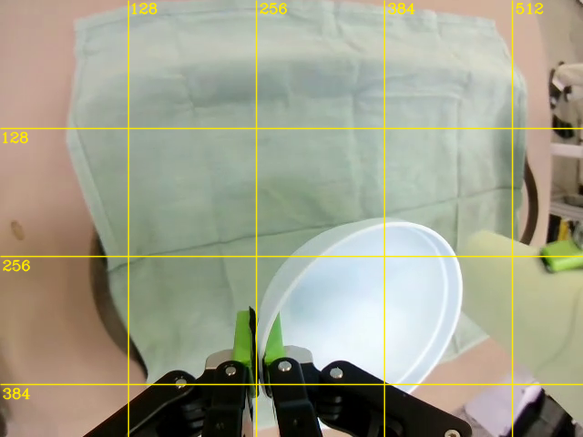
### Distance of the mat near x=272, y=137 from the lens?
~8.7 inches.

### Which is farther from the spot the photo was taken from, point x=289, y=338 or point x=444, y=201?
Point x=444, y=201.

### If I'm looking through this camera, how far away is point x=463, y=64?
~9.5 inches.

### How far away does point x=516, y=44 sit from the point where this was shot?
~11.0 inches.

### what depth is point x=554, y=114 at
~61.1 inches.

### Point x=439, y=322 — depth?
~6.2 inches.

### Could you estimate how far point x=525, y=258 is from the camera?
~6.5 inches.

